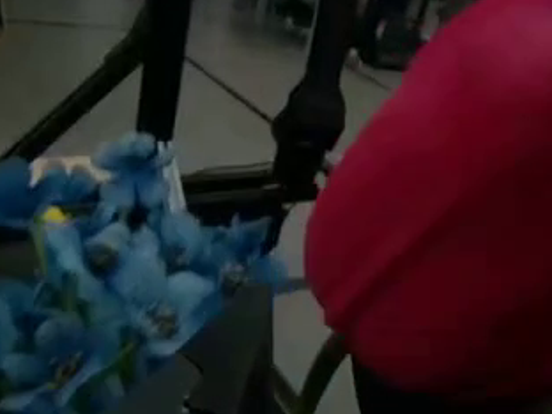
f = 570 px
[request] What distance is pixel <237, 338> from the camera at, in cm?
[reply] 7.8cm
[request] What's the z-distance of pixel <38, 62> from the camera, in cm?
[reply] 379.0cm
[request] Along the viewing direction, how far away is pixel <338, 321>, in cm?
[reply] 6.8cm
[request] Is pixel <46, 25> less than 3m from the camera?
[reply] no
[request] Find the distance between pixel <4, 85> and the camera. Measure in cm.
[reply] 331.1cm
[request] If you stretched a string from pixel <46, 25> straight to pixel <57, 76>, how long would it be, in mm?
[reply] 1233mm
